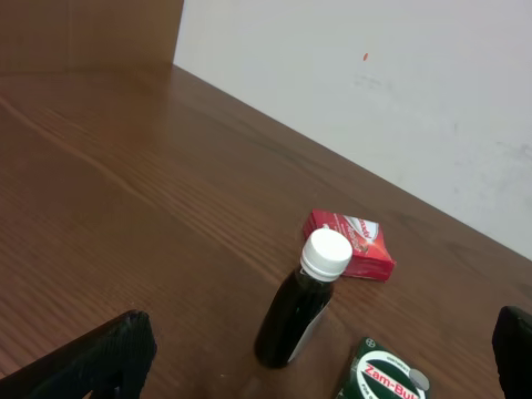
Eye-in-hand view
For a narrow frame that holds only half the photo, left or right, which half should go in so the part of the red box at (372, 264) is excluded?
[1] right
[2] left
2
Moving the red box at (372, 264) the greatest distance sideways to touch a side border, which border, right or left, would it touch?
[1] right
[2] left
2
